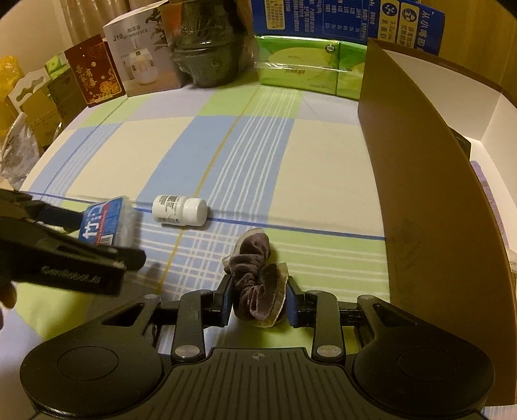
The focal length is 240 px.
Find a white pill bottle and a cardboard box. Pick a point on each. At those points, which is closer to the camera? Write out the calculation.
White pill bottle: pixel (179, 209), depth ≈ 20.6 cm
Cardboard box: pixel (420, 193), depth ≈ 12.9 cm
Compare the depths: 12.9 < 20.6
Closer to the camera: cardboard box
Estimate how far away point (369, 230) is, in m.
0.202
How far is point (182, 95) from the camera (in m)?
0.381
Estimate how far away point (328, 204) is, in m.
0.221
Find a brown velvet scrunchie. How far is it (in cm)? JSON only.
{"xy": [258, 284], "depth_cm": 12.9}
